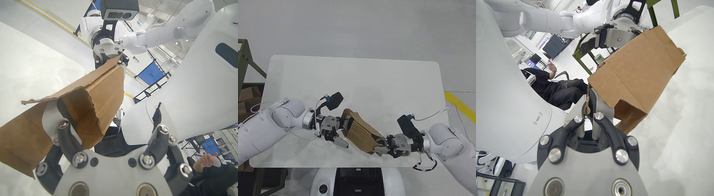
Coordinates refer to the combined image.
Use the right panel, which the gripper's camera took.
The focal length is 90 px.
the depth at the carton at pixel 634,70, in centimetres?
It's 11.0 centimetres away.
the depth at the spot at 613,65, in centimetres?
It's 10.2 centimetres away.
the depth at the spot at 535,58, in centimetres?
It's 394.5 centimetres away.
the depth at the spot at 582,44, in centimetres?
It's 15.9 centimetres away.
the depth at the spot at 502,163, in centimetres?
It's 156.6 centimetres away.
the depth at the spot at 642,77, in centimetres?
It's 11.4 centimetres away.
